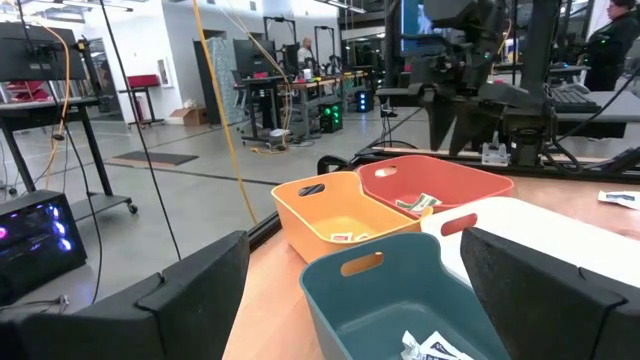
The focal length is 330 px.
In terms of distance from the camera, is the orange bin near column 336, row 210 closer or farther than the teal bin near column 403, row 295?
Farther

Given the teal bin near column 403, row 295, is the orange bin near column 336, row 210 down or up from it in the picture?
Up

Can you tell me which way the gripper should slide sideways to avoid the teal bin near column 403, row 295?
Left

